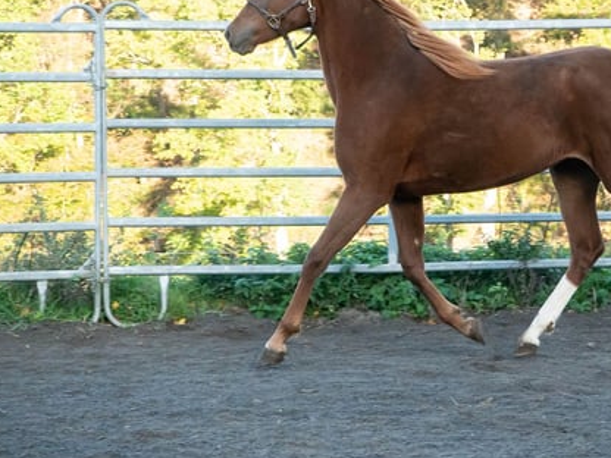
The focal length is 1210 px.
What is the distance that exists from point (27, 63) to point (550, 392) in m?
28.1

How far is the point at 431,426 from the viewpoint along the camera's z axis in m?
4.79

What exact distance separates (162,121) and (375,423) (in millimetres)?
3175

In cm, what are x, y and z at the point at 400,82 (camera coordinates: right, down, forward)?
(48, -74, 609)

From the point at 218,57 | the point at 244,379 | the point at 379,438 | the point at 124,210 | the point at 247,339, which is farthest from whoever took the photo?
the point at 218,57

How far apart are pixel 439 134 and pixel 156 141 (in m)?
24.9

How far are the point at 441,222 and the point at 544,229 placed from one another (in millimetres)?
771

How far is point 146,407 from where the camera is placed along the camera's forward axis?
530 cm

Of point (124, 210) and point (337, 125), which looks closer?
point (337, 125)

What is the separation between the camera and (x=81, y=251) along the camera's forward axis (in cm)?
786

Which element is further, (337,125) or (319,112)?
(319,112)

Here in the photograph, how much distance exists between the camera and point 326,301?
24.8 feet

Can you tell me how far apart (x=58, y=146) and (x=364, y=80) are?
23616 mm

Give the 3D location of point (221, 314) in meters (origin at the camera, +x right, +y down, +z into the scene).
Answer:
(-0.52, 0.53, 7.65)

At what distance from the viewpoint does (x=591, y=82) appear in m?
5.95

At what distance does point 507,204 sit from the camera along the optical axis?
976 inches

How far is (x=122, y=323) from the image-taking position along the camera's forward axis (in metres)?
7.55

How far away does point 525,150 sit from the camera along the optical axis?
19.8 feet

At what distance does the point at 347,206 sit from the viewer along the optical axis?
6.05 m

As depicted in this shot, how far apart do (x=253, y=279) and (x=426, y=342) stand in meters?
1.42

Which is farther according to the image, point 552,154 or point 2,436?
point 552,154

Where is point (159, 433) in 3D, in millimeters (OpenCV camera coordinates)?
(-566, 795, 4815)

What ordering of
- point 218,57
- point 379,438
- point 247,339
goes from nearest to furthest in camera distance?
point 379,438 → point 247,339 → point 218,57
